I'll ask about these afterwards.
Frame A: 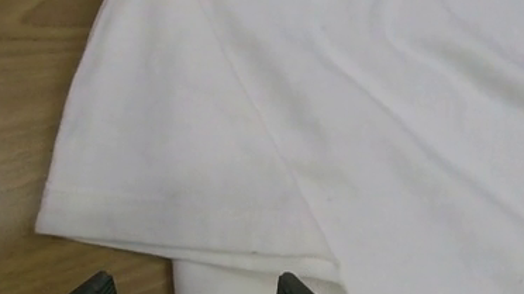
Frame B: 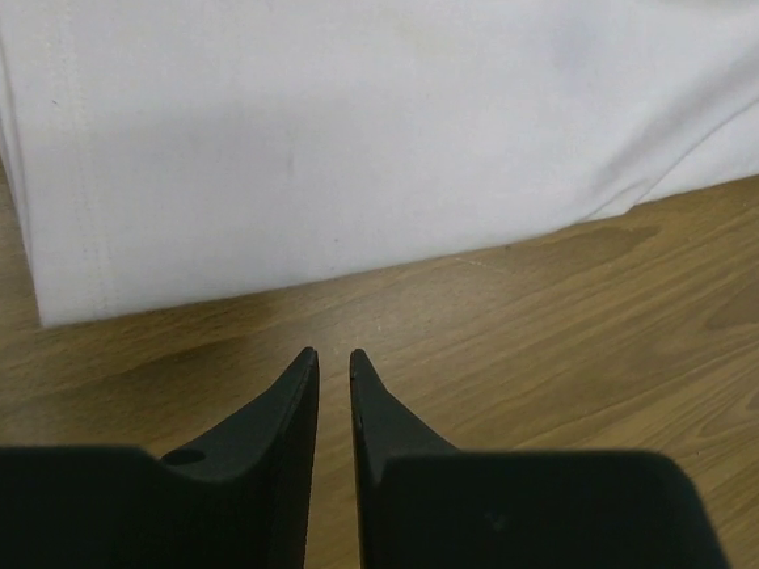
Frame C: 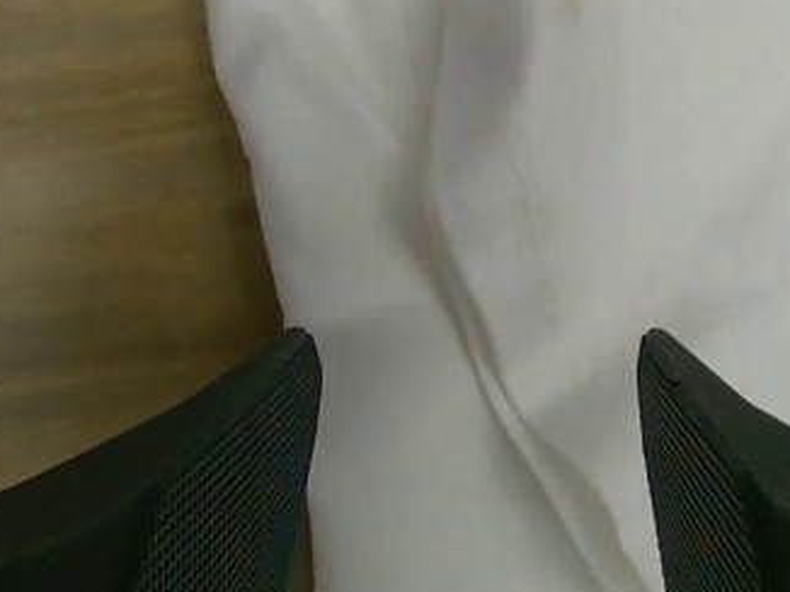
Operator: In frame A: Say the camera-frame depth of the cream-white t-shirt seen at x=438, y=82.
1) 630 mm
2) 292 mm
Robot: 2
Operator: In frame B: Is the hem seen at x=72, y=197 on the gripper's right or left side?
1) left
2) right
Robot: 1
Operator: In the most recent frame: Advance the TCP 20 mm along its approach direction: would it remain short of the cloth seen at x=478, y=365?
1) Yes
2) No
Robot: 1
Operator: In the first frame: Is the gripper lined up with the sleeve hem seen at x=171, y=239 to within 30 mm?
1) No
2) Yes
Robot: 1
